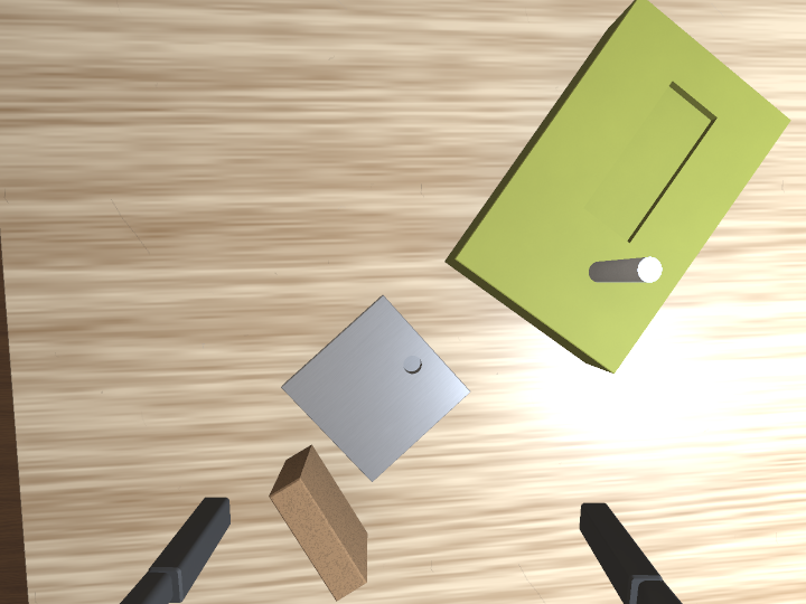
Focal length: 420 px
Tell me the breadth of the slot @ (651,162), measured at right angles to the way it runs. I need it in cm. 3.4cm
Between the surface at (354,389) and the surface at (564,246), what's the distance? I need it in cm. 14.7cm
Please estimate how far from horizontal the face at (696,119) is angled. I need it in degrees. 1 degree
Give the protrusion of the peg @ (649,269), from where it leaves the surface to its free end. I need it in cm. 4.3cm
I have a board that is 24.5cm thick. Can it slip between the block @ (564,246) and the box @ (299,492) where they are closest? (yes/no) No
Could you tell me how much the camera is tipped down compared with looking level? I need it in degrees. 85 degrees
